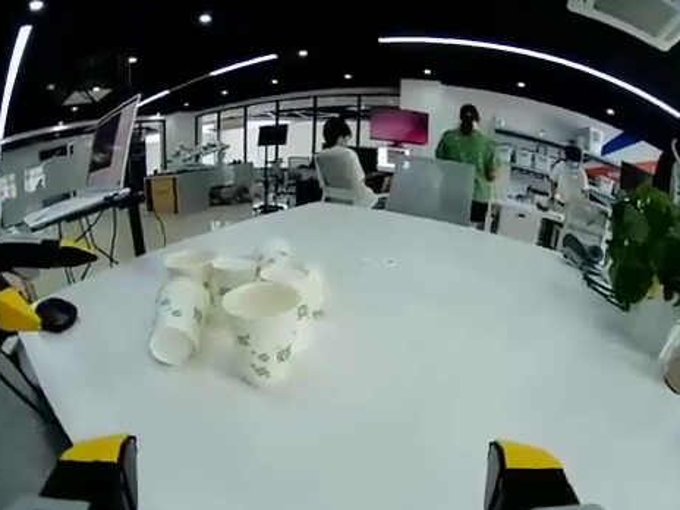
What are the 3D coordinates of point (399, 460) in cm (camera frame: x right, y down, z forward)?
(5.1, 16.0, 20.2)

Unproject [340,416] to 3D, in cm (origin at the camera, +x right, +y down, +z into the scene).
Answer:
(0.3, 14.2, 24.7)

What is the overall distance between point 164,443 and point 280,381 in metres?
0.131

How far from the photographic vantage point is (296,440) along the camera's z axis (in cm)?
21.8

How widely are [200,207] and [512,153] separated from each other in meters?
5.180

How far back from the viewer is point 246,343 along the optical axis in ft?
0.839

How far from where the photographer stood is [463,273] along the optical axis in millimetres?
625

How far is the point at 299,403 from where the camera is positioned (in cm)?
25.9

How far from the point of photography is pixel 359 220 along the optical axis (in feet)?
3.446

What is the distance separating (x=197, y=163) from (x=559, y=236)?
5370 millimetres

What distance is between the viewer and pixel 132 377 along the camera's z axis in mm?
258

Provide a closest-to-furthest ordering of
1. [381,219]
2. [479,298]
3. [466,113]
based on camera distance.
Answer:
[479,298]
[381,219]
[466,113]

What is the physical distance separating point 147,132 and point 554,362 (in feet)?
20.522

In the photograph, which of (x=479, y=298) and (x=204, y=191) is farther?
(x=204, y=191)

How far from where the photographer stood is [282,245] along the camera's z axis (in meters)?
0.494

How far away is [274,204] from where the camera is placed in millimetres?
5019

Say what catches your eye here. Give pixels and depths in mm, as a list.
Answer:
- upright cup [263, 330]: 249 mm

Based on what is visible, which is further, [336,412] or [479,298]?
[479,298]
